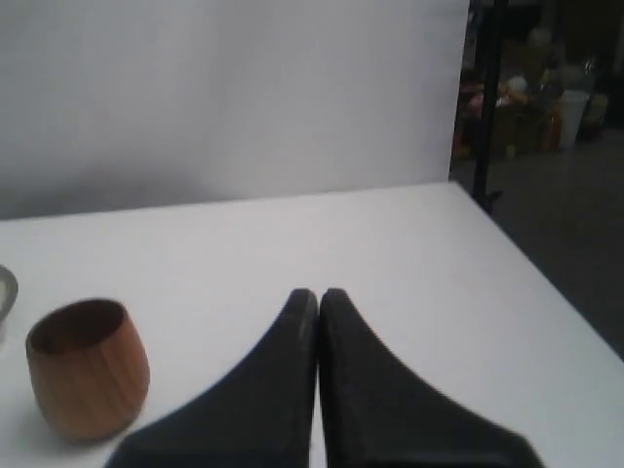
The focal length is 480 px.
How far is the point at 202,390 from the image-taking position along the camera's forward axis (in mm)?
386

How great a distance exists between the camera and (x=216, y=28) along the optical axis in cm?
66.1

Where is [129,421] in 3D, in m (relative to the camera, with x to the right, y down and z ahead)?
(-0.133, 0.151, 0.355)

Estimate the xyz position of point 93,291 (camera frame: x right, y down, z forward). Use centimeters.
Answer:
(-23.2, 8.1, 51.5)

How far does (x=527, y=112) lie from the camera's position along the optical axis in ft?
11.132

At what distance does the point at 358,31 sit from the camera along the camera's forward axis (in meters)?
0.674

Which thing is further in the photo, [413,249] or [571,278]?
[571,278]

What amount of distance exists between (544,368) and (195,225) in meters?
0.443

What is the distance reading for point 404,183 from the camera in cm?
77.6

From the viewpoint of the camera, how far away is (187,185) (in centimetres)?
75.5

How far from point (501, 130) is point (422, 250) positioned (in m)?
2.983

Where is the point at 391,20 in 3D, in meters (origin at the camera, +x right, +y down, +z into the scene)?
(0.111, -0.269, 0.671)

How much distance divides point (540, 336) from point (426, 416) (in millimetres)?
423

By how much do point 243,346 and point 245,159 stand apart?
374mm

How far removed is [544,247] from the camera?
7.099ft

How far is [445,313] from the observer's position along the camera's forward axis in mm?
465

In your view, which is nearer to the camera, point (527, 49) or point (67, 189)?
point (67, 189)

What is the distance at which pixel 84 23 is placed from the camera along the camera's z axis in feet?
2.109

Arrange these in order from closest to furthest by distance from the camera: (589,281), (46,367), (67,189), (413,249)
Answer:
1. (46,367)
2. (413,249)
3. (67,189)
4. (589,281)

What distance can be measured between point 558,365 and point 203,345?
302mm

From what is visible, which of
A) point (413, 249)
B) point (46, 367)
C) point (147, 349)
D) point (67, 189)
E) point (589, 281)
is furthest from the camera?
point (589, 281)

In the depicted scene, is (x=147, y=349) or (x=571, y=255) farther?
(x=571, y=255)

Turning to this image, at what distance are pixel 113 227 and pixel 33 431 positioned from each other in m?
0.333
